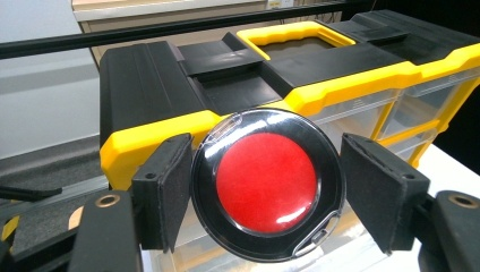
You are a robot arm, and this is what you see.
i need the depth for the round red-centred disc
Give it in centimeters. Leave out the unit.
8
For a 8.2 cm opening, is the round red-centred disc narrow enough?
Yep.
